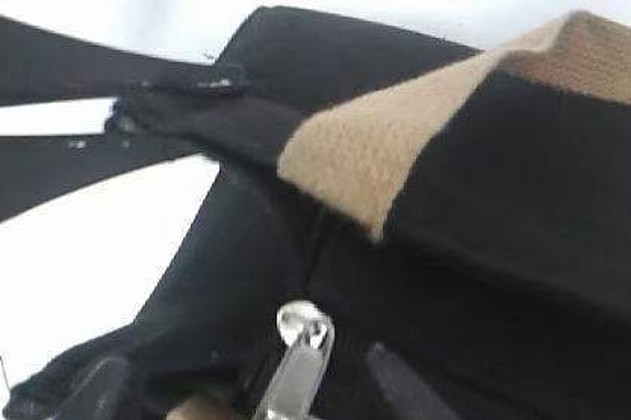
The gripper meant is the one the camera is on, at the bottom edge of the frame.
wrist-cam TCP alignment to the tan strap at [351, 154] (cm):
right by 2.2, then up by 3.1
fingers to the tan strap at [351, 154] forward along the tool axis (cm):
4.4
